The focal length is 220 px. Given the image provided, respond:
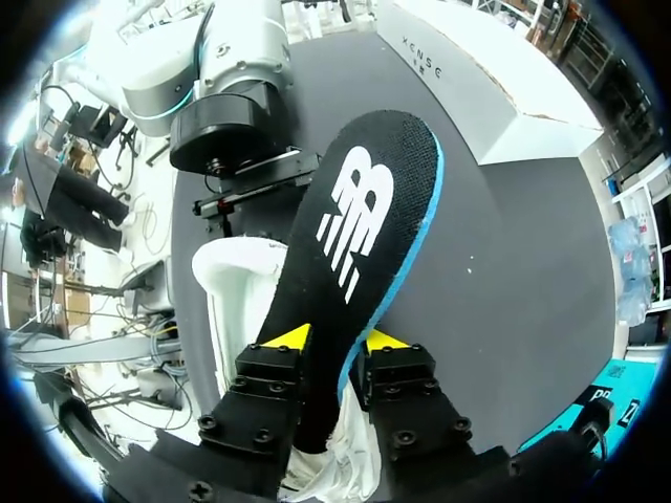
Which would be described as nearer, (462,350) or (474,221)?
(462,350)

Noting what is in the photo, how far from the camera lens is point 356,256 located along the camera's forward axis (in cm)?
8.9

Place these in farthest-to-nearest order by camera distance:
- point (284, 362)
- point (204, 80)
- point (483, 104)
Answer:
point (483, 104) > point (204, 80) > point (284, 362)

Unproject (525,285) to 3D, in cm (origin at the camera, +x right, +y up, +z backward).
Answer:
(21.2, -4.3, -18.0)

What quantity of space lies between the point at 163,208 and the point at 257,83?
62.07 inches

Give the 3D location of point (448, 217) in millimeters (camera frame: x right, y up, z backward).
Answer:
(114, 31, -208)

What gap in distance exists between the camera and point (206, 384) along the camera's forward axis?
19.9cm

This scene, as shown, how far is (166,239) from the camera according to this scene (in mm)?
1129

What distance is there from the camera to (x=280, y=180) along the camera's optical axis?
6.20 inches

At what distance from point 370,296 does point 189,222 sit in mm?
271

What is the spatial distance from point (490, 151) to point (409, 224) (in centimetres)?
20.9

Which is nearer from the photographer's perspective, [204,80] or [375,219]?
[375,219]

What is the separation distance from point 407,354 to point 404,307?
0.122 metres

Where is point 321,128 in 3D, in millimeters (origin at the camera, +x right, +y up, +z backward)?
(-20, 149, -250)

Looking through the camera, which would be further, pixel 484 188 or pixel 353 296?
pixel 484 188

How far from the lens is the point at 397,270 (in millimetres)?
75

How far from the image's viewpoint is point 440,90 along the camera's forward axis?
221mm

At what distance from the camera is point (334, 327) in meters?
0.095

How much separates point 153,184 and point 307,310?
6.346ft

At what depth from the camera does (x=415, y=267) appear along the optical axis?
0.662 ft

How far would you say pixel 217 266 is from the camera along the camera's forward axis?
111 millimetres

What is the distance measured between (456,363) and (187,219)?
36.3 centimetres

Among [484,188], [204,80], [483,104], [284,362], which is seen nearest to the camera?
[284,362]
